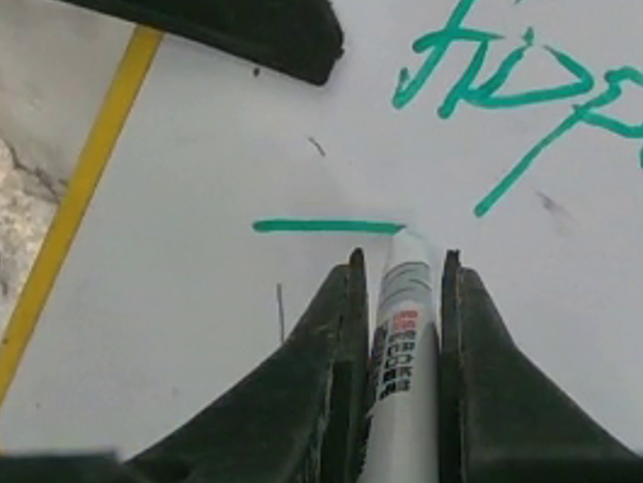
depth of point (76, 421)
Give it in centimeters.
23.7
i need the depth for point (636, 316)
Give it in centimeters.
21.1
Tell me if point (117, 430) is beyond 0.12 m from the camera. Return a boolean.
True
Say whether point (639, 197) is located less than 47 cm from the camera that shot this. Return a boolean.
True
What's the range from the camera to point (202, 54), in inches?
7.8
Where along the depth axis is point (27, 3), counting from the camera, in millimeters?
309
